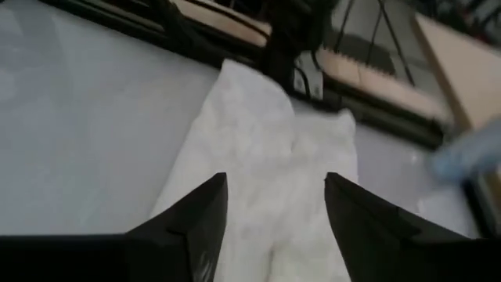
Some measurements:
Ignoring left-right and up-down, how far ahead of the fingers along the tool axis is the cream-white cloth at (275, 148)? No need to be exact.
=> 0.20 meters
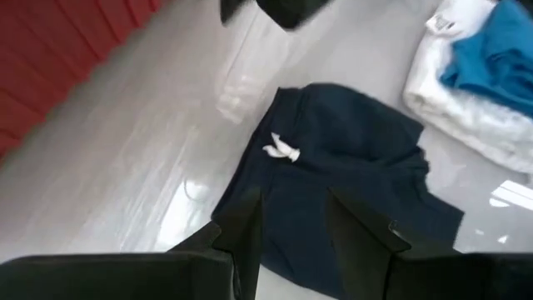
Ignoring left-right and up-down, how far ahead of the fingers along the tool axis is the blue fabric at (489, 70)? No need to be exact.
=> 0.29 meters
